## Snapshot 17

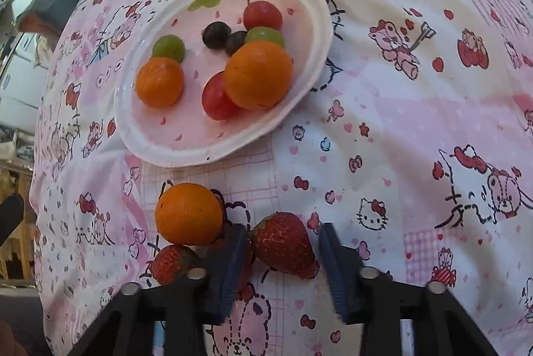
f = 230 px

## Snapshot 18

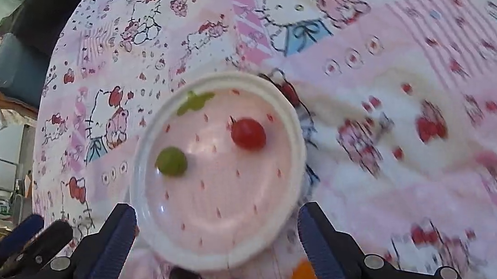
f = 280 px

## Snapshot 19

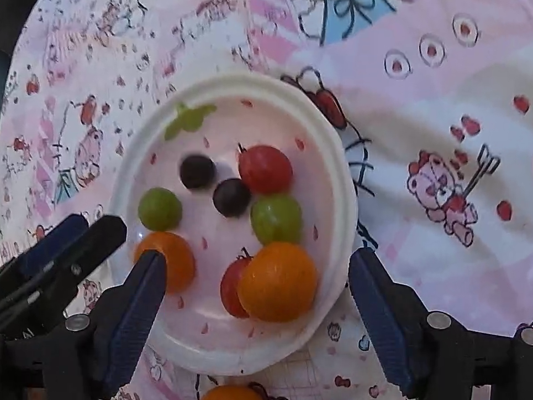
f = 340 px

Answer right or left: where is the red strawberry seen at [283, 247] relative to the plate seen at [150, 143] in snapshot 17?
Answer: right
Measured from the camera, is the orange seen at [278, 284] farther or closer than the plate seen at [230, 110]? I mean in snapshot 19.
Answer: closer
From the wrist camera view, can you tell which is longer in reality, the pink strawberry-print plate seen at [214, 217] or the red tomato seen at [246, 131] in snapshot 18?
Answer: pink strawberry-print plate
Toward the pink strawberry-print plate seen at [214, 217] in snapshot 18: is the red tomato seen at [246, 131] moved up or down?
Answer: down
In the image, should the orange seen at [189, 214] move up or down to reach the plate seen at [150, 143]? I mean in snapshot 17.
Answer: up
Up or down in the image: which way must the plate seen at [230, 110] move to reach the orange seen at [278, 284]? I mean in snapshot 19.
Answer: down
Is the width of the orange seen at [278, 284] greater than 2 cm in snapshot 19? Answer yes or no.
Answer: yes
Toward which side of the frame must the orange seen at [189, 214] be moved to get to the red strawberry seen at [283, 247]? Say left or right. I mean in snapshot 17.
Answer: right
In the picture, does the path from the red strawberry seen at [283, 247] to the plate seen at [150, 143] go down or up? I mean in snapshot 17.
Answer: up
